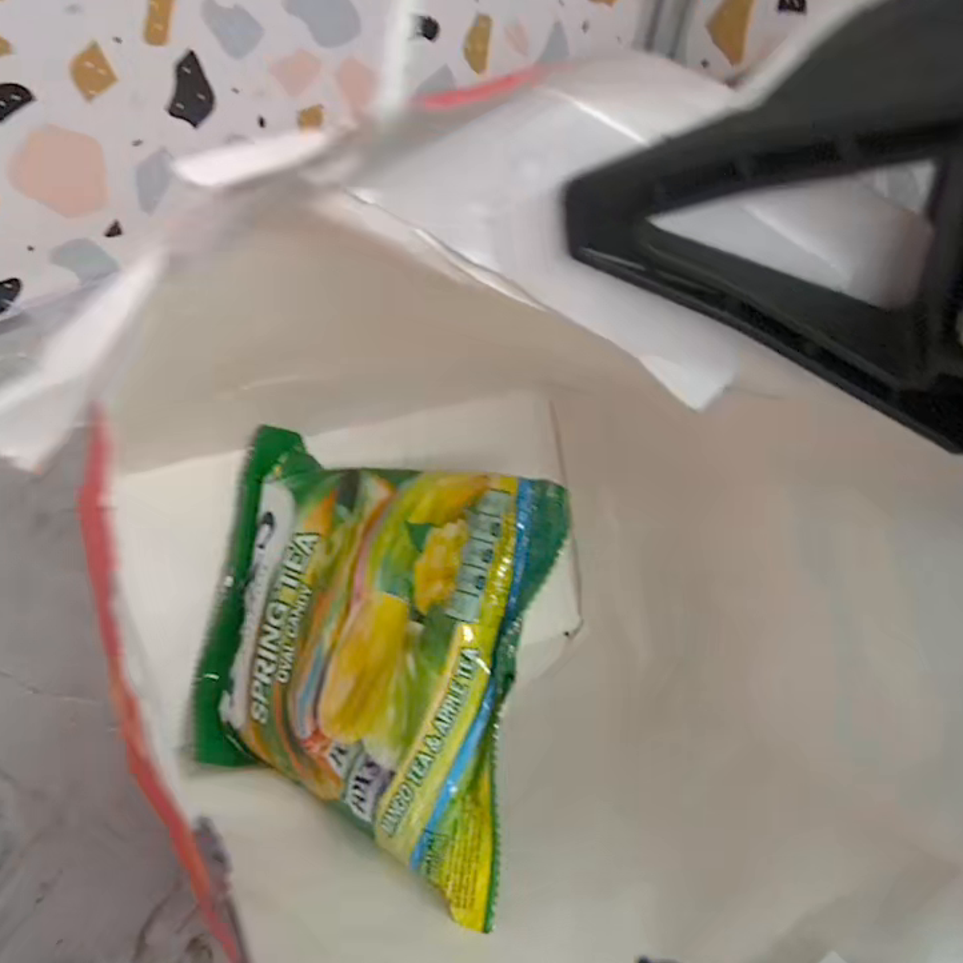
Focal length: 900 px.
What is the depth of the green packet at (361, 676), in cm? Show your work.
Physical size ≈ 10.3 cm
Endpoints: (205, 645), (502, 704)
Apparent size = √((502 - 205)² + (704 - 645)²) = 303 px
Depth = focal length · physical size / apparent size = 900 · 10.3 / 303 = 30.6 cm
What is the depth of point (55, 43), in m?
0.487
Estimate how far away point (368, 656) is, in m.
0.292
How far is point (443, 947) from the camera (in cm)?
26.4
